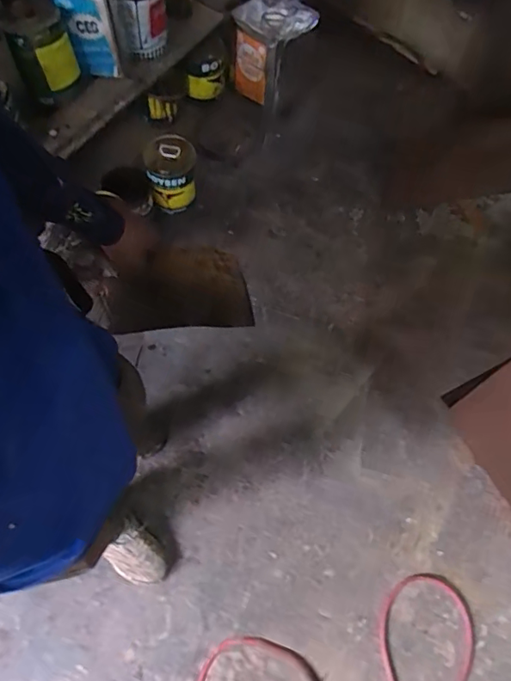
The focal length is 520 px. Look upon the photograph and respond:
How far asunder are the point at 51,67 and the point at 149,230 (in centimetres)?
99.4

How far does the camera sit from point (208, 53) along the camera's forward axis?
1928 mm

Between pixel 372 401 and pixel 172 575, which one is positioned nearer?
pixel 172 575

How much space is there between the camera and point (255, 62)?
75.87 inches

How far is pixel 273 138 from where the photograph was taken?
1992 millimetres

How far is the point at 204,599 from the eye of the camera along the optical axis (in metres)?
1.298

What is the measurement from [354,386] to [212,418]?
0.443 meters

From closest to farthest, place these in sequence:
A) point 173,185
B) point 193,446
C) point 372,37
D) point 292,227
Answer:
1. point 193,446
2. point 173,185
3. point 292,227
4. point 372,37

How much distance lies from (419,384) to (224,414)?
599mm

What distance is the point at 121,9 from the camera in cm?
155.0

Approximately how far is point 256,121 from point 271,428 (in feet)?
4.487

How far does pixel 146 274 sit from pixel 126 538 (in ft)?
2.483

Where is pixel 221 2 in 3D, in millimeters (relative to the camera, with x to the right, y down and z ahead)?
(-132, -1319, 2018)

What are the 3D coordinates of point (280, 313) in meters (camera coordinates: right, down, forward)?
(0.079, -0.087, 1.660)

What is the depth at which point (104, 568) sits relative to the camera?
4.327 feet

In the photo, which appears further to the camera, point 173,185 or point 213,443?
point 173,185

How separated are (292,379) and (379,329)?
347mm

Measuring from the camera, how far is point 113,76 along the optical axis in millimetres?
1602

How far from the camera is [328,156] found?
6.267ft

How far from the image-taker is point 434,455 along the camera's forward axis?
1.509 meters

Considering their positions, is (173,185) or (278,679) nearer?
(278,679)

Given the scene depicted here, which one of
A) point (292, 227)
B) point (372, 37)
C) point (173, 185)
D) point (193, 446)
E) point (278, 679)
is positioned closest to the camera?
point (278, 679)

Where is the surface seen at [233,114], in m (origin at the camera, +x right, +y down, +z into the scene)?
(-0.093, -0.954, 2.188)
